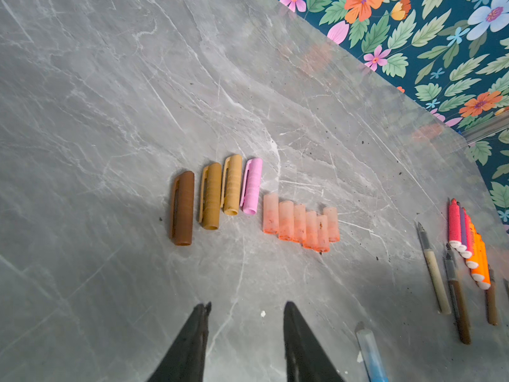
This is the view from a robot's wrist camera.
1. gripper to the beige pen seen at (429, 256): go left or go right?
Right, as far as I can tell.
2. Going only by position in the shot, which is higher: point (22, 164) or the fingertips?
In the shot, point (22, 164) appears higher than the fingertips.
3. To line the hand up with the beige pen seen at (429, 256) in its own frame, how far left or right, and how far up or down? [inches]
You'd move 10.8 inches to the right and 5.5 inches down.
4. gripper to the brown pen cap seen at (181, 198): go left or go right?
Left, as far as I can tell.
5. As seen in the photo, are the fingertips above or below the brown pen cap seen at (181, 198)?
In the photo, the fingertips are below the brown pen cap seen at (181, 198).
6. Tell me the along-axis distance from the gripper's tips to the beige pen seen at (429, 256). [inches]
Approx. 7.3 inches.
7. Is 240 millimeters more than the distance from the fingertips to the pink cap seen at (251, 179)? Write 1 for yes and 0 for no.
1
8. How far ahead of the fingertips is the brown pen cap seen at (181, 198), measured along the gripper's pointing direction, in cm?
8.9 centimeters ahead.
